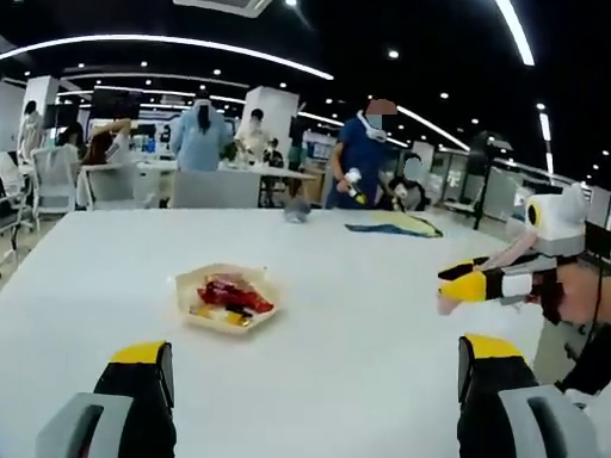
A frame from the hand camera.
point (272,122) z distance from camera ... 549 centimetres
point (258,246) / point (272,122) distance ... 541 centimetres
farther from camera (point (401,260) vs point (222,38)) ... point (222,38)
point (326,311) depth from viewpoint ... 48 centimetres
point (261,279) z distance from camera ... 53 centimetres
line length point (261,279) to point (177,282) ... 18 centimetres
